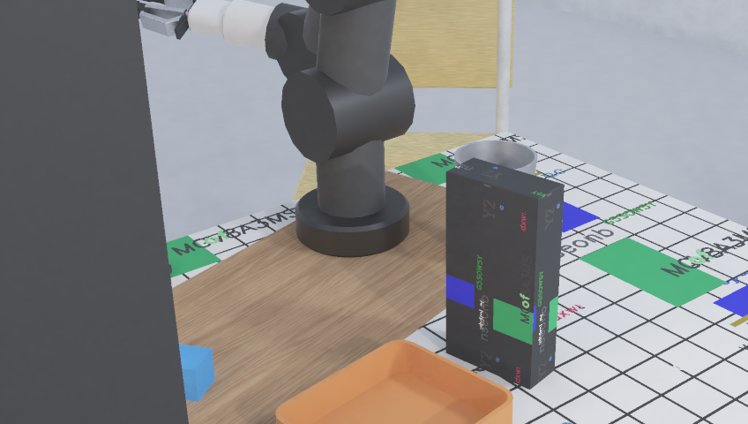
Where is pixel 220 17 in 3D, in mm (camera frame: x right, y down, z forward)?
(-193, -244, 1358)

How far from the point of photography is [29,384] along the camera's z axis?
0.589 m

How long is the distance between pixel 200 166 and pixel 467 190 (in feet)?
8.703

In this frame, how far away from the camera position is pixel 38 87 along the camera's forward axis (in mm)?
533

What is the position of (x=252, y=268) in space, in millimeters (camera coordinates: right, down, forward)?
(-124, 57, 1102)

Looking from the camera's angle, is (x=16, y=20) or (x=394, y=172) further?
(x=394, y=172)

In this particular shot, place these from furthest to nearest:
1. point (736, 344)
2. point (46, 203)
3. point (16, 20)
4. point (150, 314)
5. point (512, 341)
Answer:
point (736, 344), point (512, 341), point (150, 314), point (46, 203), point (16, 20)

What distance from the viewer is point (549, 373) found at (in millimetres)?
919

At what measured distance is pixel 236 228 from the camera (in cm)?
118.9

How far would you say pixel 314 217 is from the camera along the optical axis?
1124 millimetres

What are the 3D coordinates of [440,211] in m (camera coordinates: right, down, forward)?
(0.075, 0.000, 1.210)

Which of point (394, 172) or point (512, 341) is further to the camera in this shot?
point (394, 172)

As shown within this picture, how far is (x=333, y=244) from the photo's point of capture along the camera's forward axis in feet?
3.640

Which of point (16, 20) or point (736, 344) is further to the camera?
point (736, 344)

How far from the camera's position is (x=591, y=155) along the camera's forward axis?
11.270 ft

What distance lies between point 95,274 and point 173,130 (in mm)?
3215

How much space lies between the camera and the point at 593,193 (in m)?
1.245

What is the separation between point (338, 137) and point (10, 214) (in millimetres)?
529

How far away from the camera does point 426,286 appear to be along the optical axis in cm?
105.8

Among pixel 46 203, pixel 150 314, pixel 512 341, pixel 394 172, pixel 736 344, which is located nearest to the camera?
pixel 46 203

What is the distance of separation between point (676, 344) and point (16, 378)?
59.3 centimetres

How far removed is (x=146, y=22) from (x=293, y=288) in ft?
1.632

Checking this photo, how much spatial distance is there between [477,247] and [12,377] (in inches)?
16.33
